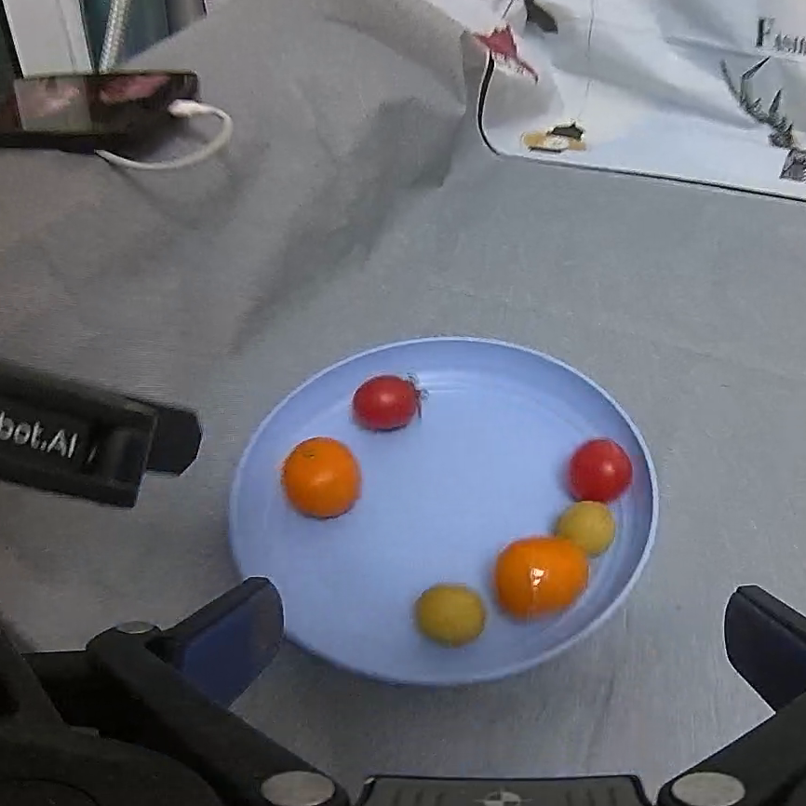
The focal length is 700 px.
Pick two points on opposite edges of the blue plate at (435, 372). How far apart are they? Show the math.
Real span ~ 20.0 cm
Edges: (228, 512), (659, 512)
Span in the image = 659 - 228 = 431 px
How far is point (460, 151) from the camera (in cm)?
55.2
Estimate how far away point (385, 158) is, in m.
0.461
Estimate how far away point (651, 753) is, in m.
0.261
